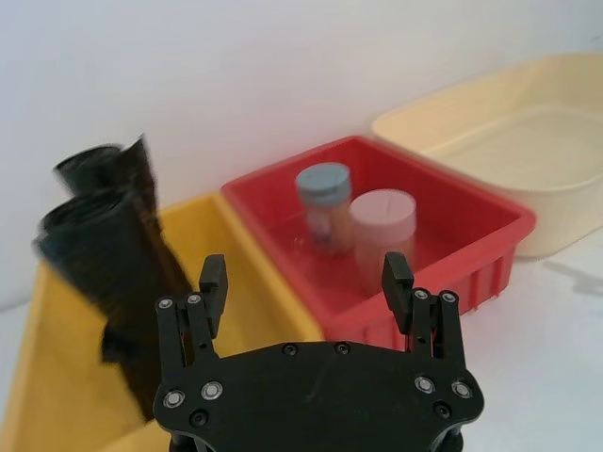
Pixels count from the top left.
Question: depth of the point at column 272, row 90
[inches] Answer in a sentence.
Answer: The z-distance from the camera to the point at column 272, row 90 is 17.0 inches.

Question: Depth of the point at column 544, row 209 from the viewer? [inches] Answer in a sentence.
Answer: The point at column 544, row 209 lies at roughly 12.5 inches from the camera.

Question: I'd like the distance from the camera to the point at column 144, row 368. [inches] Answer in a sentence.
Answer: The point at column 144, row 368 has a depth from the camera of 10.7 inches.

Question: How far off is the point at column 484, row 375 from whoever took this picture? [inches] Answer in a sentence.
Answer: The point at column 484, row 375 is at a depth of 10.3 inches.

Question: Can you tell me which is farther away, the point at column 350, row 365 or the point at column 335, row 235? Answer in a sentence.
Answer: Measured from the camera, the farther of the point at column 350, row 365 and the point at column 335, row 235 is the point at column 335, row 235.

Question: What's the distance from my viewpoint to the point at column 113, row 377? [inches] Answer in a sentence.
Answer: The depth of the point at column 113, row 377 is 12.7 inches.

Question: Please estimate how far the point at column 113, row 377 lies from the point at column 144, row 368. [inches] Answer in a sentence.
Answer: The actual distance between the point at column 113, row 377 and the point at column 144, row 368 is close to 2.9 inches.

